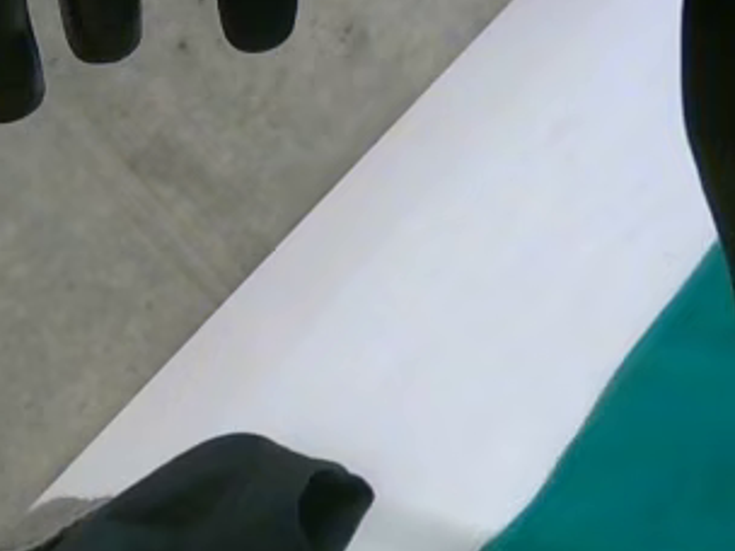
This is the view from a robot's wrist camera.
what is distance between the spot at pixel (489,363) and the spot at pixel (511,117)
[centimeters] 24.8 cm
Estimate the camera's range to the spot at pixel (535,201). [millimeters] 465 mm
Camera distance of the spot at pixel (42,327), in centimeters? 63.5 cm
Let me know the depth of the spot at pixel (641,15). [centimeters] 57.2 cm
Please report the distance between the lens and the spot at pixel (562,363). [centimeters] 34.4 cm
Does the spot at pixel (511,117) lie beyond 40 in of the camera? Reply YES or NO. NO
